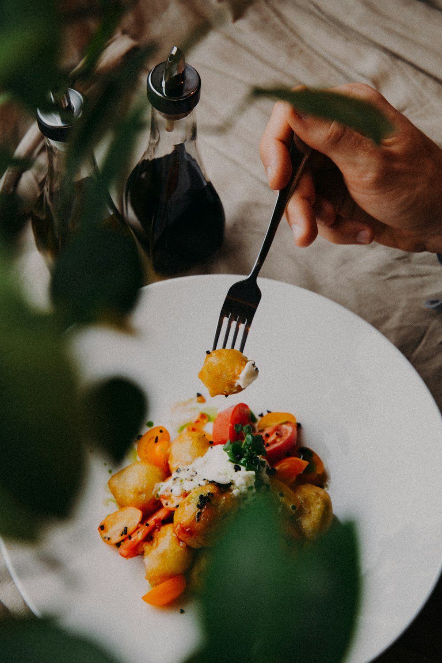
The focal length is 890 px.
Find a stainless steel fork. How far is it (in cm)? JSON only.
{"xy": [248, 287], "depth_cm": 59.1}
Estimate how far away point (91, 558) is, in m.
0.562
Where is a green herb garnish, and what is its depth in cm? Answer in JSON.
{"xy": [246, 449], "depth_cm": 57.3}
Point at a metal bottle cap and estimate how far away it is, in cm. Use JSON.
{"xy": [173, 85], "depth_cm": 51.7}
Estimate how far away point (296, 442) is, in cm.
62.2
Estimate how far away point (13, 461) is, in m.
0.264
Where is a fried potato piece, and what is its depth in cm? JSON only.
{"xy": [203, 514], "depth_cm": 54.0}
